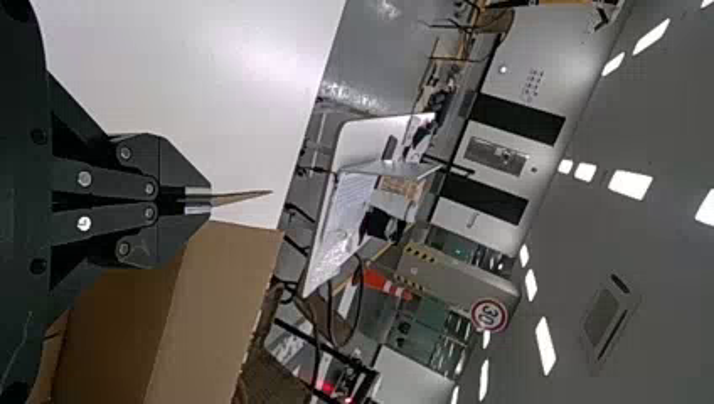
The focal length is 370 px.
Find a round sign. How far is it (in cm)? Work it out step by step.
Pixel: (489, 313)
Edge pixels: (472, 315), (507, 315)
Size in the image = 507 - 472 = 35 px
True size ≈ 43.6 cm
Distance from the camera = focal length * true size / size in the image = 370 * 43.6 / 35 = 460.9 cm
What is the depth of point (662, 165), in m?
3.824
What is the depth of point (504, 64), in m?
9.278
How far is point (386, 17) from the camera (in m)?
2.882
